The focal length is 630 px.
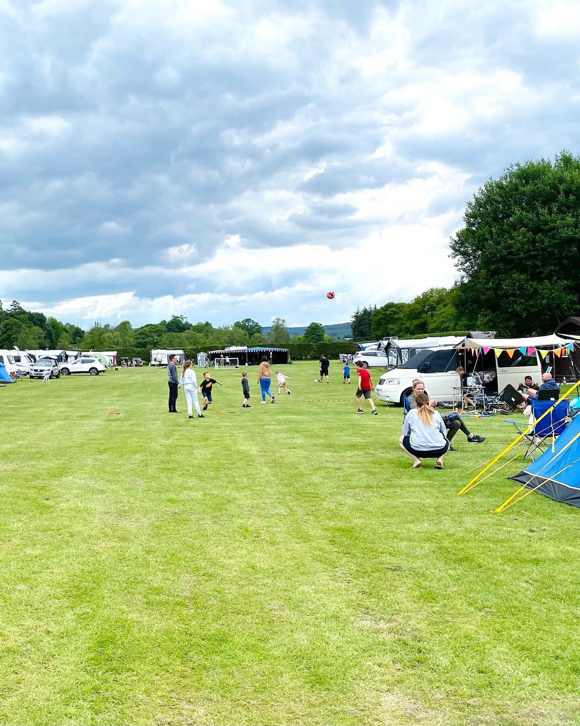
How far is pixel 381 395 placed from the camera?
20719 mm

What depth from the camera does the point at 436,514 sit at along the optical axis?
7.29 m

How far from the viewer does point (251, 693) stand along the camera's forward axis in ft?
11.7

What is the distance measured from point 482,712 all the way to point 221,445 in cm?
954

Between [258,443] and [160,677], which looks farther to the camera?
[258,443]

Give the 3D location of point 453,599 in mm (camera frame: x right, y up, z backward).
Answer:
(1249, -1803, -4820)

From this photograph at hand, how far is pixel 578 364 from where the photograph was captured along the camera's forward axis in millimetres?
27969

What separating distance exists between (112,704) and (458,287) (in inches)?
1375

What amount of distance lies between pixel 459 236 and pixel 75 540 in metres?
32.5

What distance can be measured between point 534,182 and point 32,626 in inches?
1279

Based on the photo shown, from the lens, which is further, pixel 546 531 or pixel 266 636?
pixel 546 531

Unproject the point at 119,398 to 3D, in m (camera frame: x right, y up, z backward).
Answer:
(-7.00, -1.45, -26.00)

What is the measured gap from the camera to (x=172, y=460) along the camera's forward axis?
425 inches

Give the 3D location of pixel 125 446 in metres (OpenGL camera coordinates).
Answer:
(-3.25, -1.65, -12.46)

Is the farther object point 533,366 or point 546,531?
point 533,366

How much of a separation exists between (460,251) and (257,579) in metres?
33.4

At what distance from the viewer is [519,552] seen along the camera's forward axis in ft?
19.4

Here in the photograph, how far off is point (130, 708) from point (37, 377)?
41827 mm

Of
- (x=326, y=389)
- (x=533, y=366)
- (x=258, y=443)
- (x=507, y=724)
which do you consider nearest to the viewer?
(x=507, y=724)

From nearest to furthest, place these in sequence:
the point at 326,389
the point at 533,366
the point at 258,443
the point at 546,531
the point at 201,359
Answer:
the point at 546,531 → the point at 258,443 → the point at 533,366 → the point at 326,389 → the point at 201,359

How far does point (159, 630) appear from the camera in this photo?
434 cm

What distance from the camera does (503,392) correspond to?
19328mm

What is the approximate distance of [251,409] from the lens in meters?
20.2
